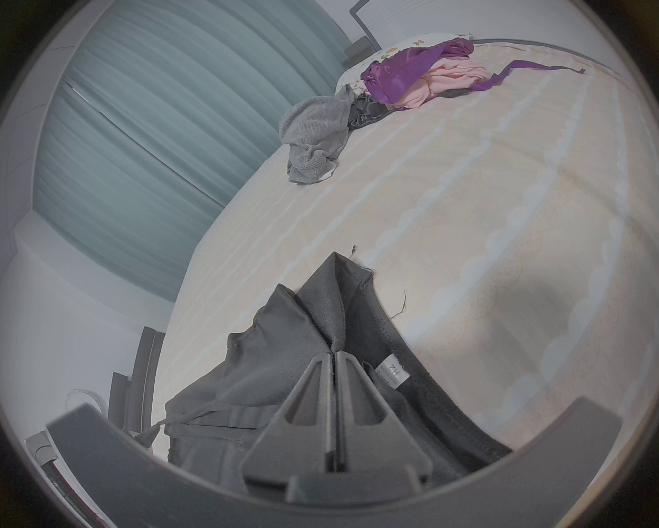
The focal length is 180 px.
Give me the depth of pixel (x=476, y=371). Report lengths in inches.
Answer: Approximately 3.0 inches
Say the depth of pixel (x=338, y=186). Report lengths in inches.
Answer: Approximately 10.3 inches
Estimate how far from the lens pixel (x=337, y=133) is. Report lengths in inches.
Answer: Approximately 13.2 inches
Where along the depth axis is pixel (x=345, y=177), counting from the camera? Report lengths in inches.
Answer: Approximately 10.5 inches
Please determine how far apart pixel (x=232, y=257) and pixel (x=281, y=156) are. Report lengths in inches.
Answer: Approximately 21.6 inches
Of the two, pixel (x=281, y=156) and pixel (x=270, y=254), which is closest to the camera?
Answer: Pixel (x=270, y=254)
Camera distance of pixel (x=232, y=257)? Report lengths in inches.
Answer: Approximately 16.9 inches
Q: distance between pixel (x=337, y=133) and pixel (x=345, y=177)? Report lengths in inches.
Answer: Approximately 6.4 inches
